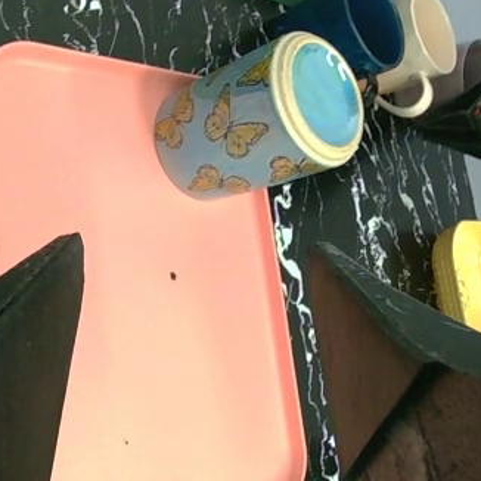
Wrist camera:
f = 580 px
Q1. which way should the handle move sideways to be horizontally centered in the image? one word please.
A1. left

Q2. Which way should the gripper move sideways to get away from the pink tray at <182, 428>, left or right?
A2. right

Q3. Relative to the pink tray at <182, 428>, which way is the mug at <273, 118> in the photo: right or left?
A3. right

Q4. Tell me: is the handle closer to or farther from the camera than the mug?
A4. farther

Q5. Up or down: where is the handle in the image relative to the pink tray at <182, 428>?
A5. up

